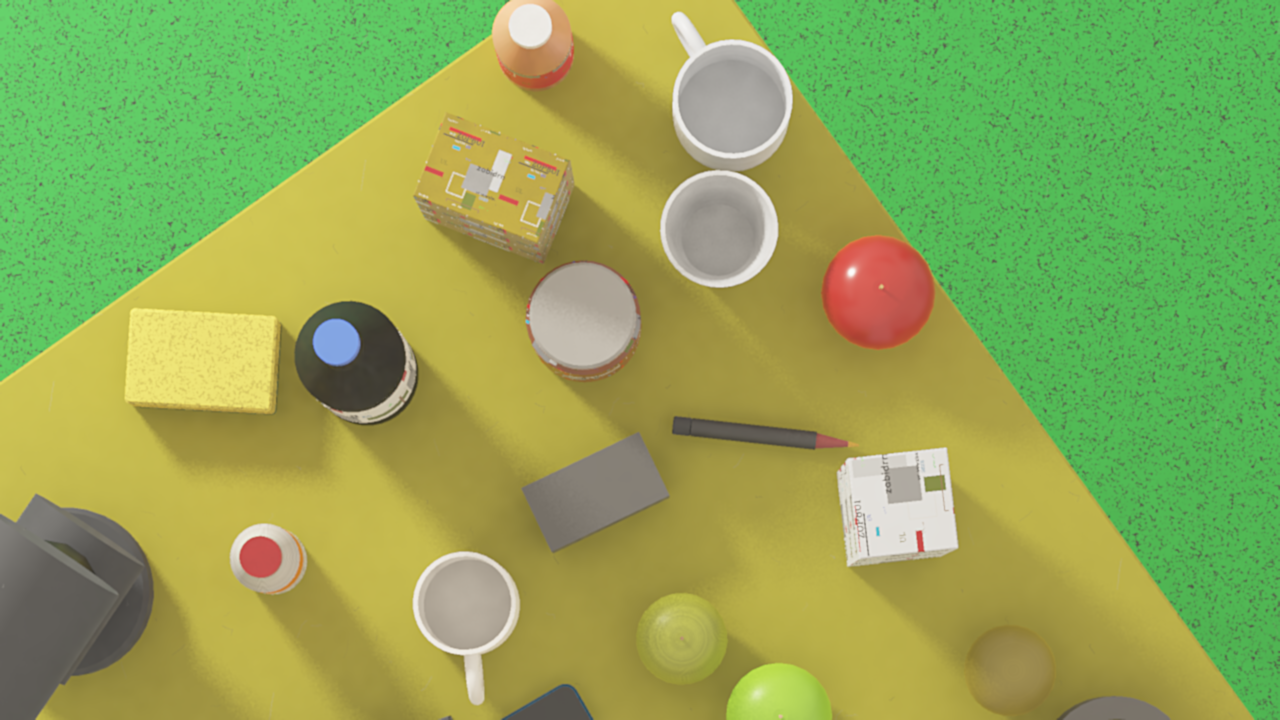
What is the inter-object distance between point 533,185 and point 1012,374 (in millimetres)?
1028

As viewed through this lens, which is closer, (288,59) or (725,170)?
(725,170)

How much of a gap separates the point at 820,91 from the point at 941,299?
0.83 metres

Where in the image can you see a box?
[897, 507]

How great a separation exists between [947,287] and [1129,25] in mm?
298

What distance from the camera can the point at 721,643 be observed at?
3.09 m

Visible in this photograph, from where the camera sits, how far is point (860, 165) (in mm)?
3952

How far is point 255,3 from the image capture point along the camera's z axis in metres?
3.97

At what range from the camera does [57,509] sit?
3014 millimetres

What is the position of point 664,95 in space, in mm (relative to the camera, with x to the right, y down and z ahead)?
(18, -197, 3165)

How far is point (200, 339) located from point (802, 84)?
3.276ft

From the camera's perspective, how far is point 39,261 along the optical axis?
3950 millimetres

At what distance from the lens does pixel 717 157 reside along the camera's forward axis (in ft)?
10.13

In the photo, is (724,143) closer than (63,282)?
Yes

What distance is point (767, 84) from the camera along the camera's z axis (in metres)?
3.16

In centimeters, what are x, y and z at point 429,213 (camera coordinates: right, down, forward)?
(-15.3, -10.7, 309.9)

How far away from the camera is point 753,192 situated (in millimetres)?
3087
